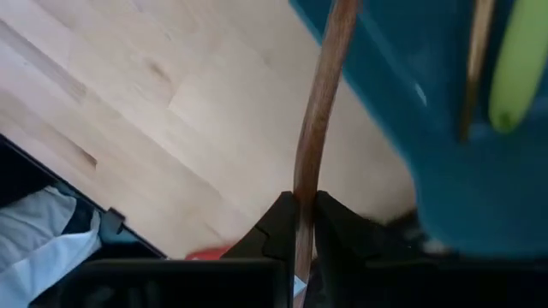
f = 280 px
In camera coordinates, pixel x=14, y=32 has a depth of 25 cm.
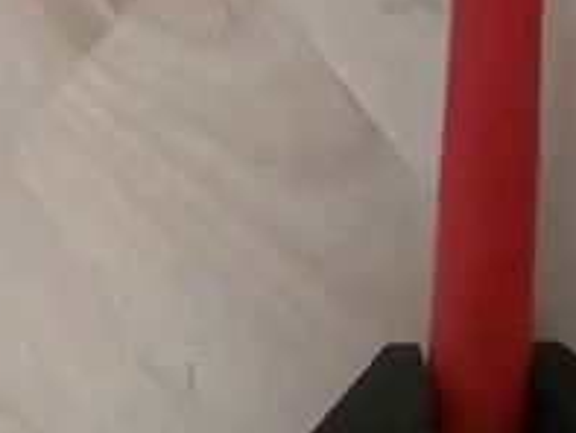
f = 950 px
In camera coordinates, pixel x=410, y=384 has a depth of 9 cm.
